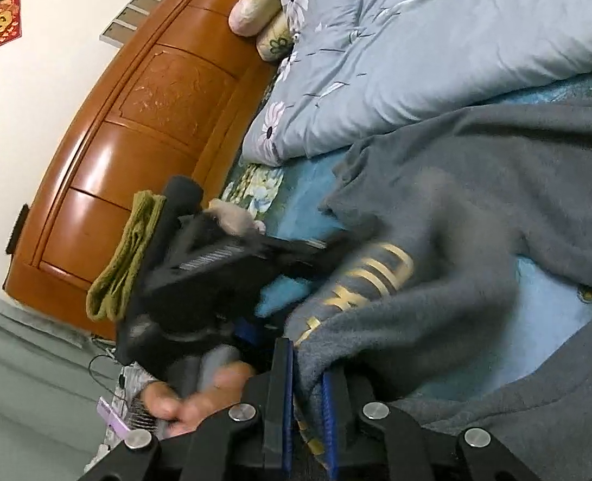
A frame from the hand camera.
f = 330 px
What is the distance between the camera and the point at x=225, y=107? No need to be exact. Write numbers in words.
Answer: one hundred eighteen centimetres
Would you say the point at x=326, y=155 sits under 100 centimetres away from the camera? Yes or no?
Answer: yes
Q: distance between the point at x=51, y=297 and the point at x=170, y=452? No need to be exact. Write numbers in words.
Answer: one hundred eleven centimetres
What's the distance to the point at x=170, y=452 from the camera position? No need to be exact. Write numbers in words.
Answer: seven centimetres
Less than 10 centimetres from the camera: is that where the point at x=134, y=442 is? Yes or no?
Answer: yes
I need to know which is nearer the camera, the point at x=142, y=96 or the point at x=51, y=297.
Answer: the point at x=51, y=297
Estimate how far from the lens the point at x=341, y=424 is. No need to be exact. Write numbers in words.
Answer: seven centimetres
how far is the point at x=225, y=107 from the point at x=142, y=96 in real life
No need to be exact. Write numbers in words.
Answer: thirty-two centimetres
